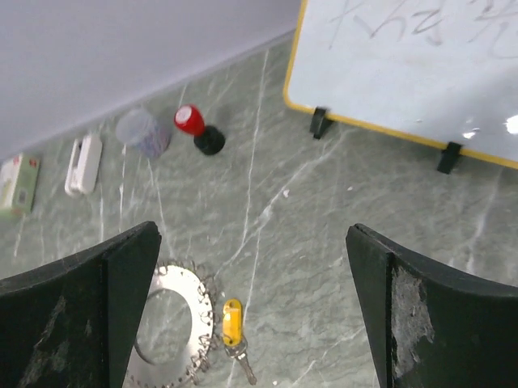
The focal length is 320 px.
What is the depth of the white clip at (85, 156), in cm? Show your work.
Physical span ≈ 10.9 cm
Edges: (77, 197), (90, 134)
Span in the image = √((90 − 77)² + (197 − 134)²) = 64 px
Depth = focal length × physical span / span in the image = 320 × 10.9 / 64 = 54.5 cm
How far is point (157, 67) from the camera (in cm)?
54.7
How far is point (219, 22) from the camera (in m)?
0.49
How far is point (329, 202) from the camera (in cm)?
36.6
